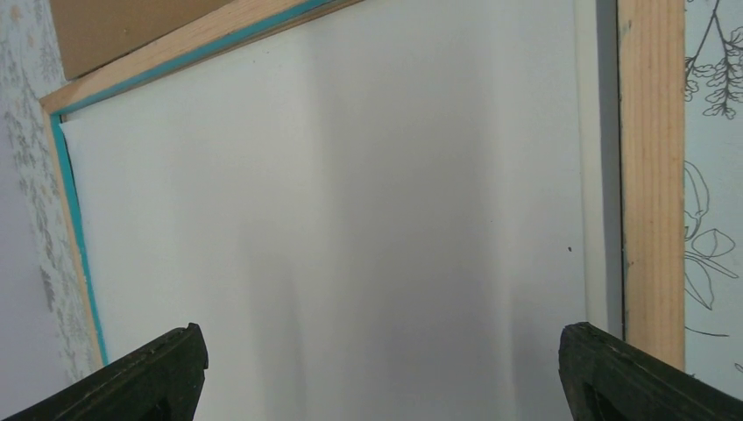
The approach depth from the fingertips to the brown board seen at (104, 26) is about 23.5 cm.
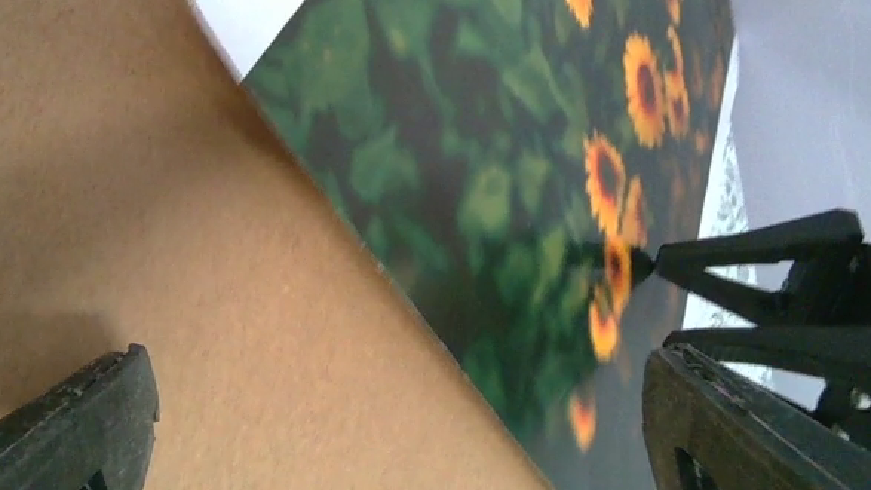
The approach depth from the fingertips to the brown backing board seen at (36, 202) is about 0.6 cm.
